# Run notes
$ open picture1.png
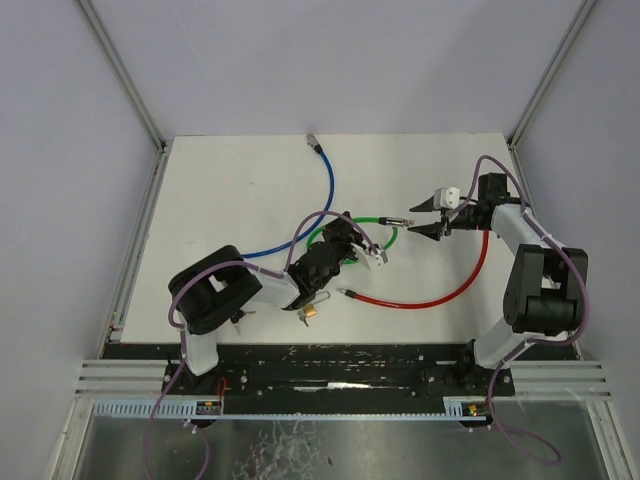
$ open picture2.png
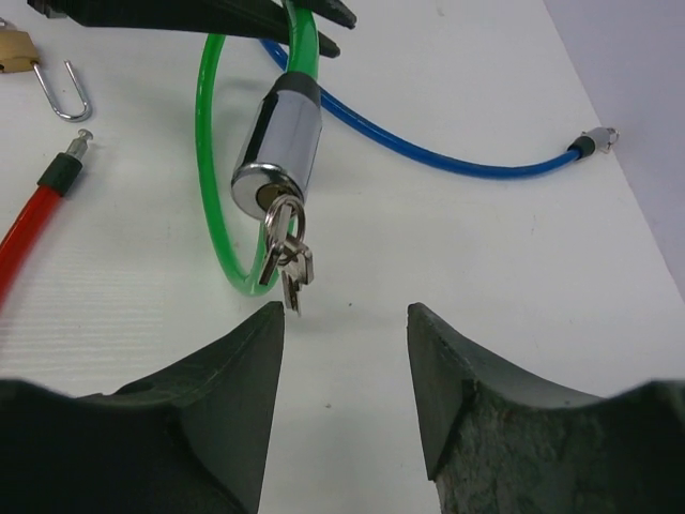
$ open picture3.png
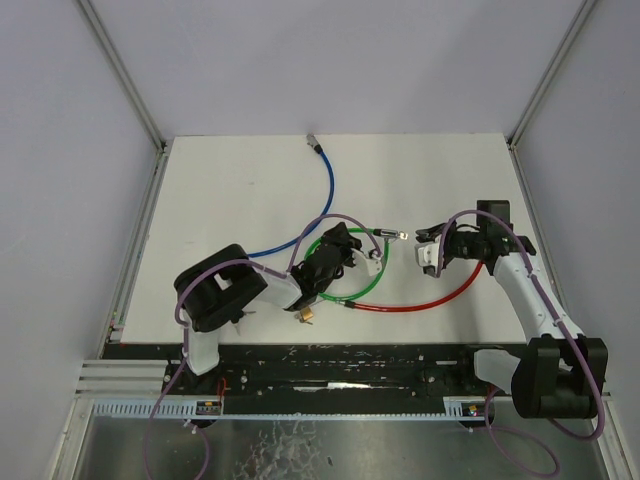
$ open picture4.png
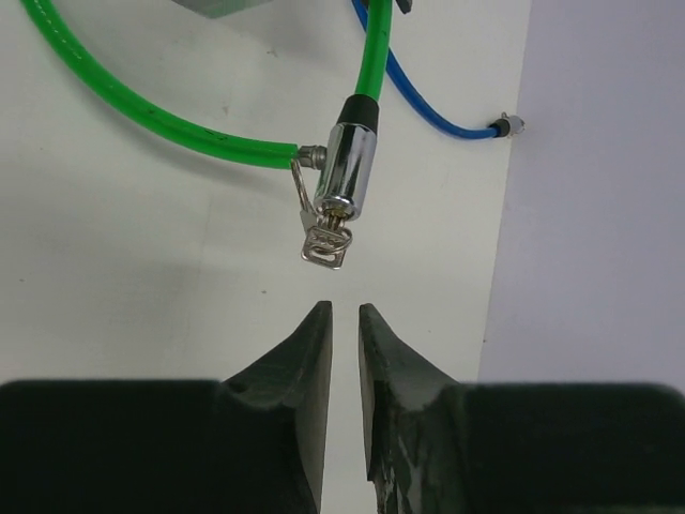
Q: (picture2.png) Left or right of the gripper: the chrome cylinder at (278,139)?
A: To grasp the chrome cylinder at (278,139), the jaws have to slide left.
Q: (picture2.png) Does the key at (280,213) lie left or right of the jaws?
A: To grasp the key at (280,213), the jaws have to slide left.
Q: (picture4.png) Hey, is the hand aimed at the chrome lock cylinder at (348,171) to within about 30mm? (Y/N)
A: Y
